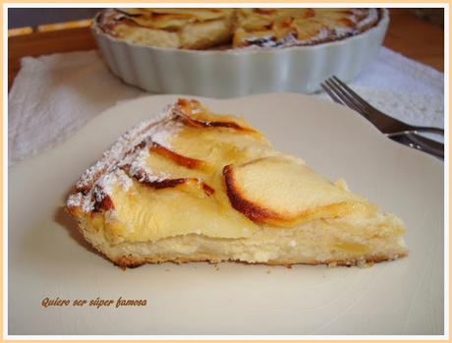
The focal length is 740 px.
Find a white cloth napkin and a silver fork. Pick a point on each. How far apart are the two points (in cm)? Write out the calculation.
White cloth napkin: pixel (96, 91), depth ≈ 52.1 cm
Silver fork: pixel (384, 119), depth ≈ 44.3 cm
Offset in the image plane ≈ 18.8 cm
Depth offset = 52.1 - 44.3 = 7.8 cm
Distance = √(offset in the image plane² + depth offset²) = √(18.8² + 7.8²) = 20.4 cm
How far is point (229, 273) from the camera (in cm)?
34.6
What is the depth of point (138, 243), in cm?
34.6
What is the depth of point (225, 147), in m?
0.373
